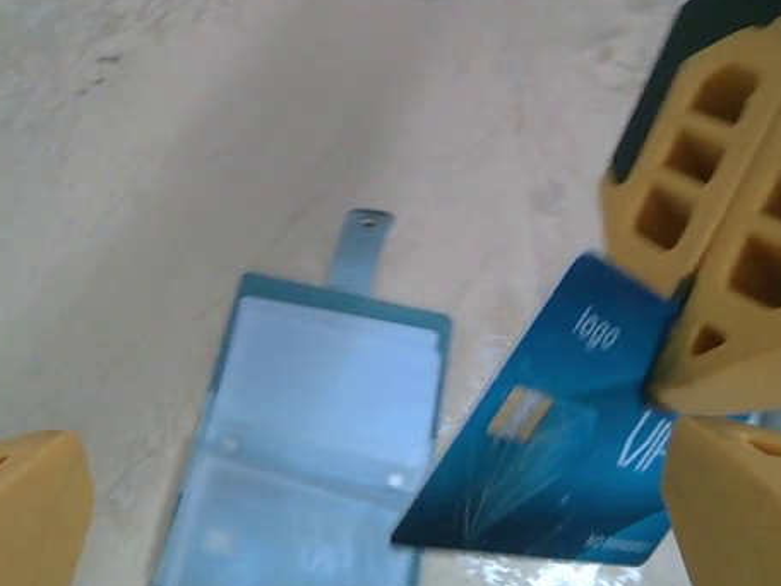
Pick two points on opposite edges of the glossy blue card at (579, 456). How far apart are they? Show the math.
Real size ≈ 5.2 cm
Edges: (514, 554), (677, 311)
Apparent size = √((677 - 514)² + (554 - 311)²) = 293 px
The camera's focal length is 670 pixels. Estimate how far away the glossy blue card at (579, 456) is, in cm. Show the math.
Distance = focal length × real size / apparent size = 670 × 5.2 / 293 = 11.9 cm
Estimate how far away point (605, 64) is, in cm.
42.2
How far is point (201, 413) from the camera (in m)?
0.29
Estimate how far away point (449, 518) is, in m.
0.10
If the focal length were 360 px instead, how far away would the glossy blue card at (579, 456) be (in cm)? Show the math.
Distance = focal length × real size / apparent size = 360 × 5.2 / 293 = 6.4 cm
